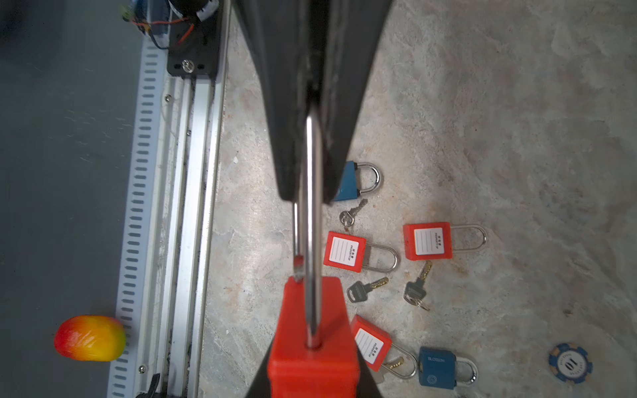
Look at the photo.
is the padlock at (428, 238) on the right or left of the robot hand in this shot? -> Right
Keeping the gripper fixed, which way in the image must the key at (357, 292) be moved to line up with it: left or right? -> Left
